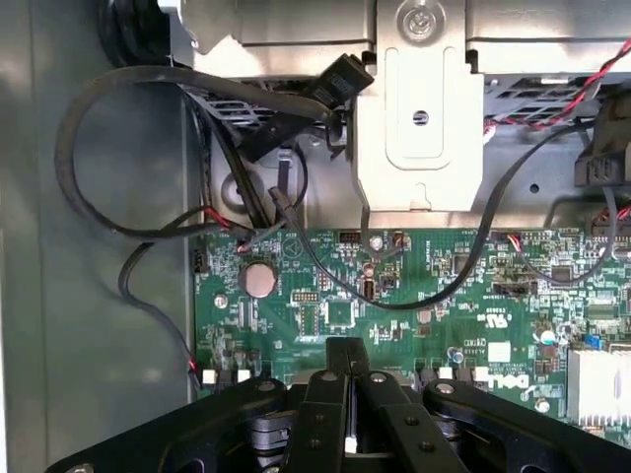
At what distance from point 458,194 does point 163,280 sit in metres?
0.146

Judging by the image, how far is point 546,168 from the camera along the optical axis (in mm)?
240

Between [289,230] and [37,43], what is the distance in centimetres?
14.6

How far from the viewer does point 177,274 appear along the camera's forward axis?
0.713 feet

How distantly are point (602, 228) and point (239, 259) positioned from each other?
0.216m

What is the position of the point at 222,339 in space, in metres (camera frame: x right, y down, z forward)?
(-0.057, 0.061, 0.239)

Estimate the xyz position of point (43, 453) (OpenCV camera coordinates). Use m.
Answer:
(-0.080, 0.063, 0.113)

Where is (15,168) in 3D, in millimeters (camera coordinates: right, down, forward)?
(-85, -21, 109)

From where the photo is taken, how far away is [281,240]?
0.770 feet

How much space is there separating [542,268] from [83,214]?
0.776ft

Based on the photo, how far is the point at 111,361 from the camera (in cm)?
15.0

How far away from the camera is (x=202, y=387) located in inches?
9.13

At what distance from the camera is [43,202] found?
4.65 inches

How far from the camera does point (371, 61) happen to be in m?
0.149

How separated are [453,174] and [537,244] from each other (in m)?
0.116

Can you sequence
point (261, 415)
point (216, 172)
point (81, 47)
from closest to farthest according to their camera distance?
1. point (261, 415)
2. point (81, 47)
3. point (216, 172)

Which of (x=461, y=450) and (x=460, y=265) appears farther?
(x=460, y=265)

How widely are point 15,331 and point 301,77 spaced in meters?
0.127

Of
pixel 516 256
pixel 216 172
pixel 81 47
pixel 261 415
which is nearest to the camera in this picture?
pixel 261 415

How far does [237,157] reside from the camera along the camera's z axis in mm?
237

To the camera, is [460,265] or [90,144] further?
[460,265]

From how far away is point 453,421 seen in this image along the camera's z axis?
0.098 metres
